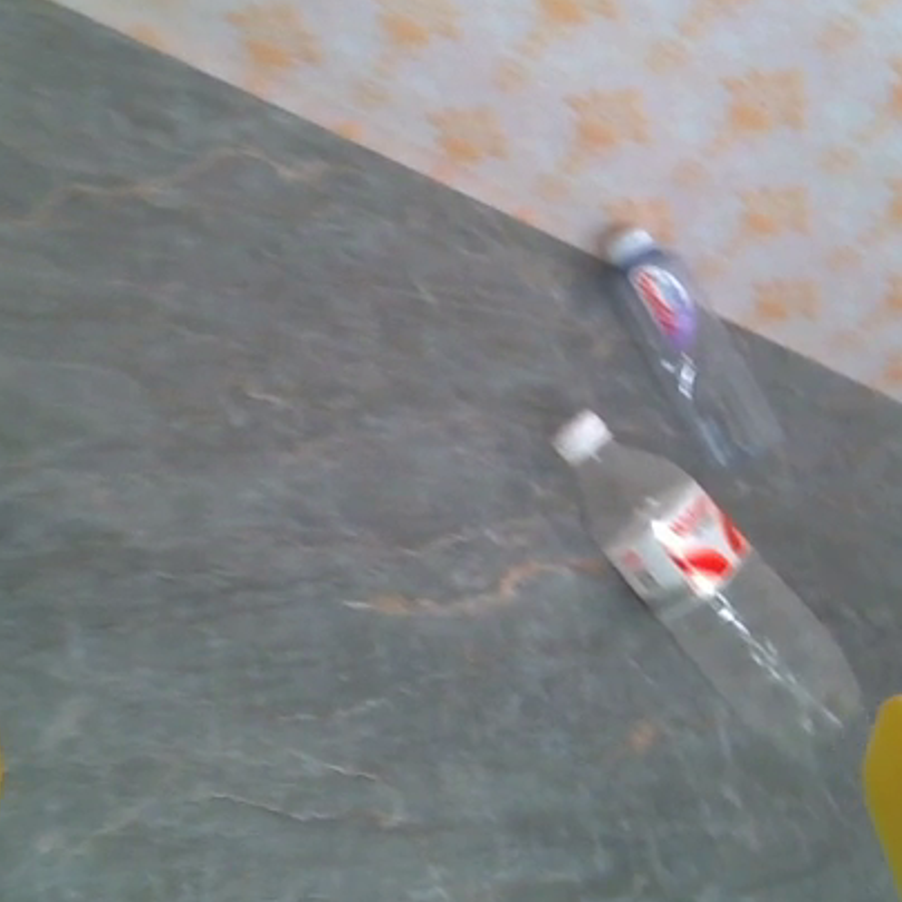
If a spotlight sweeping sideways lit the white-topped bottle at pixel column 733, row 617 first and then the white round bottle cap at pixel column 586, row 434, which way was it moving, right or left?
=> left
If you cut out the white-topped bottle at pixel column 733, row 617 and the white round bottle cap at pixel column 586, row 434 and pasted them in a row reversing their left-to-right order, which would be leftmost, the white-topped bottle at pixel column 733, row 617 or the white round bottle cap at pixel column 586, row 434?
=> the white-topped bottle
